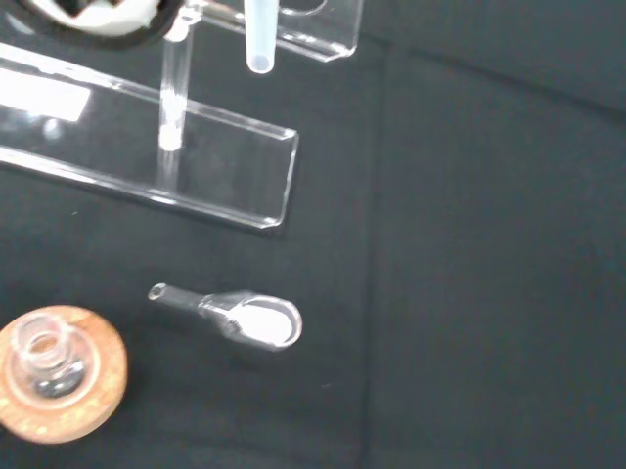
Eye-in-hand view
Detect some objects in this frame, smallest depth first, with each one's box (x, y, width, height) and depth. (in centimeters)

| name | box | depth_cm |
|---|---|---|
| round cork stand | [0, 306, 127, 138] | 34.8 |
| clear glass tube | [148, 283, 154, 68] | 42.7 |
| clear acrylic rack | [0, 0, 362, 229] | 46.5 |

